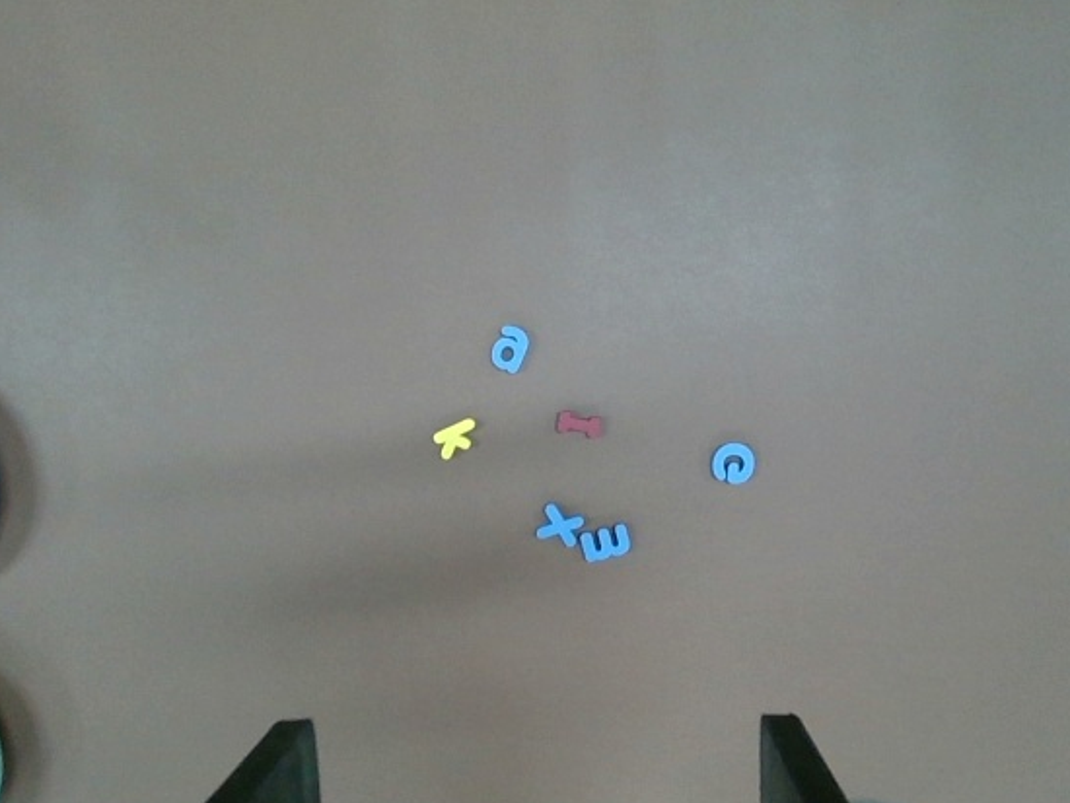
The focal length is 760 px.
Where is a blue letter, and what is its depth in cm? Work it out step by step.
Pixel: (609, 543)
Edges: (582, 549), (629, 537)
Size in pixels = √((629 − 582)² + (549 − 537)²) = 49 px
Physical size ≈ 3.8 cm
Depth = focal length × physical size / size in pixels = 760 × 3.8 / 49 = 58.9 cm
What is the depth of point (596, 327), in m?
0.567
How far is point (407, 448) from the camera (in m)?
0.584
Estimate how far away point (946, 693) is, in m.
0.609
